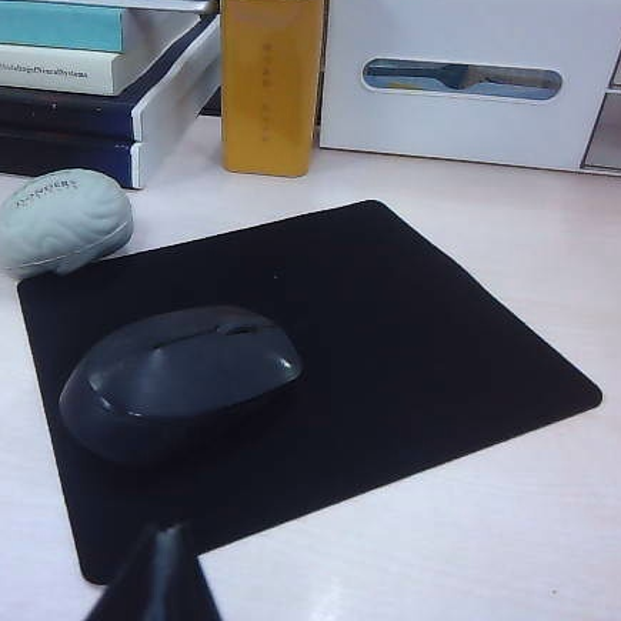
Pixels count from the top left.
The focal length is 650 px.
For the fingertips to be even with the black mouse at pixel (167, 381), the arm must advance 12.4 centimeters.
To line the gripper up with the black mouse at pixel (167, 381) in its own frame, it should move 1.5 centimeters to the left and 7.9 centimeters down.
